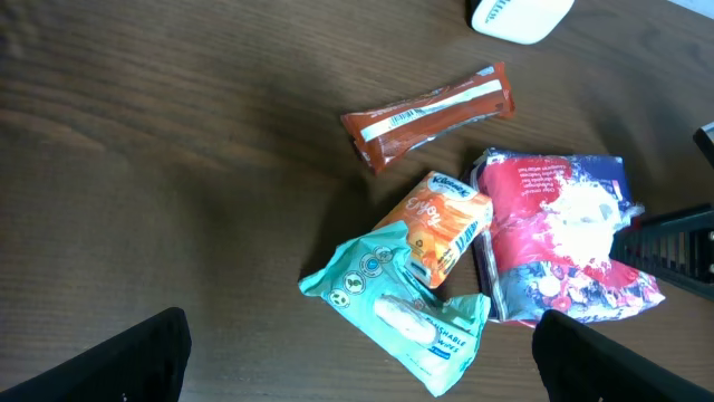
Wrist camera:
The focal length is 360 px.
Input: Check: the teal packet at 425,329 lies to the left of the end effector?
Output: no
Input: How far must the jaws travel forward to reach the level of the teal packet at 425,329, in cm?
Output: Close to 8.7 cm.
